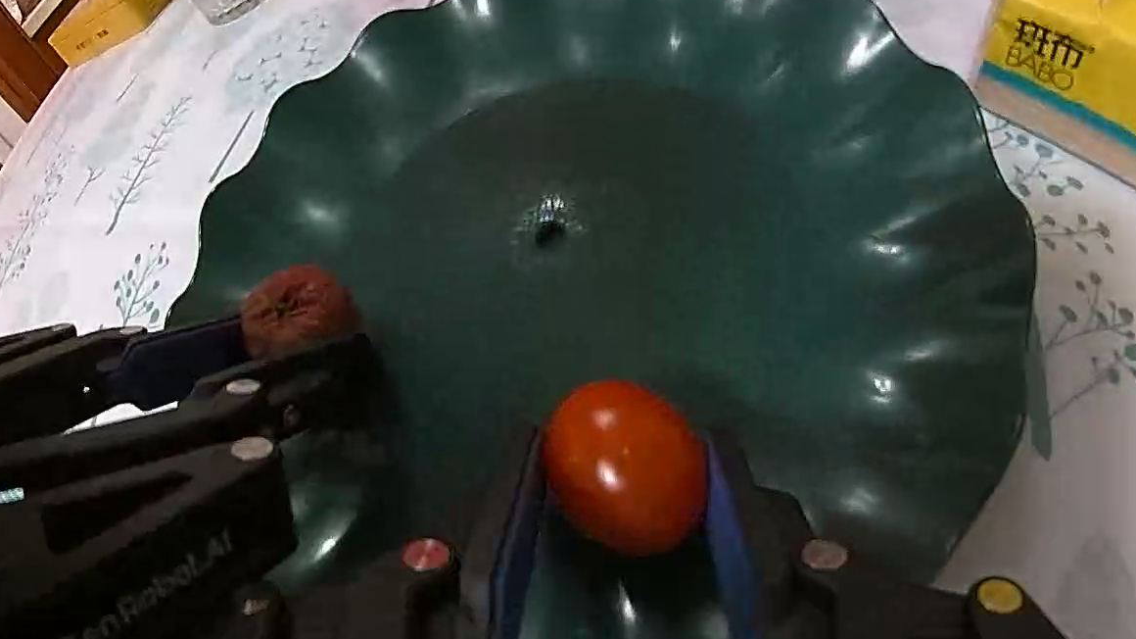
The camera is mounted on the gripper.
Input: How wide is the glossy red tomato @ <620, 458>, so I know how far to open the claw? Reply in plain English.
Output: The estimated width of the glossy red tomato @ <620, 458> is 3.6 cm.
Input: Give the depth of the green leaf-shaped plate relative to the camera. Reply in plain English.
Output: The green leaf-shaped plate sits 16.3 cm from the camera.
